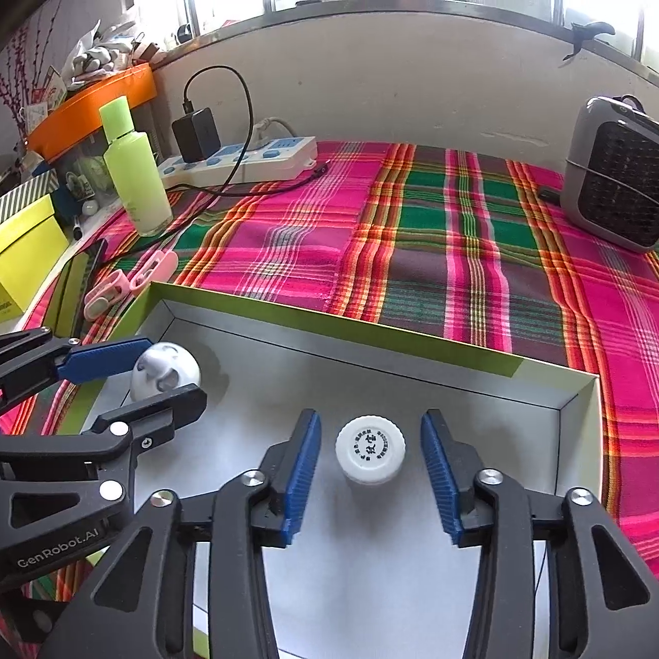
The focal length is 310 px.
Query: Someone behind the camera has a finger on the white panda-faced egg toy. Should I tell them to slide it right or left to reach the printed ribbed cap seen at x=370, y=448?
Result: right
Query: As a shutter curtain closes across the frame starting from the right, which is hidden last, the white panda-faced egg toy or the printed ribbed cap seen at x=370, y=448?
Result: the white panda-faced egg toy
